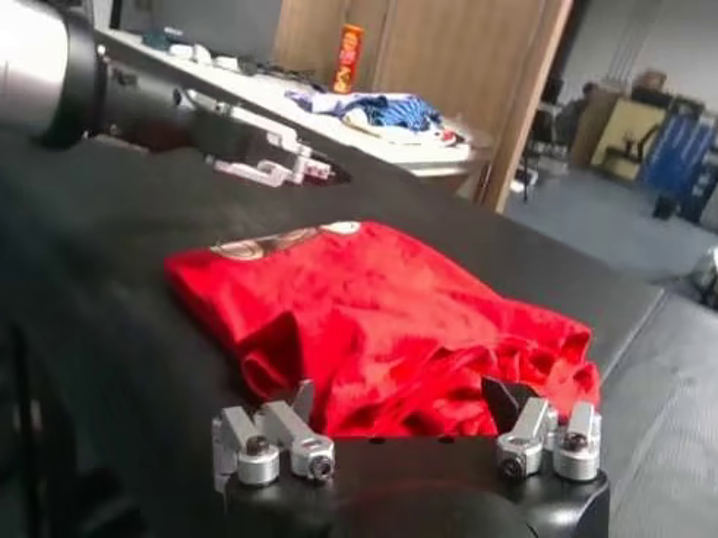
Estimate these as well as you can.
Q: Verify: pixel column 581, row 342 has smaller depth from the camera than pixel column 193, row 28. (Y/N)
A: Y
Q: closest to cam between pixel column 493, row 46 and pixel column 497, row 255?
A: Pixel column 497, row 255
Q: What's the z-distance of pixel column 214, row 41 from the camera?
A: ~1.554 metres
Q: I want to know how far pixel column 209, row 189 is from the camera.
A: ~0.561 metres
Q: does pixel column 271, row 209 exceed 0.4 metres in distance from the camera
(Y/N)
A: Y
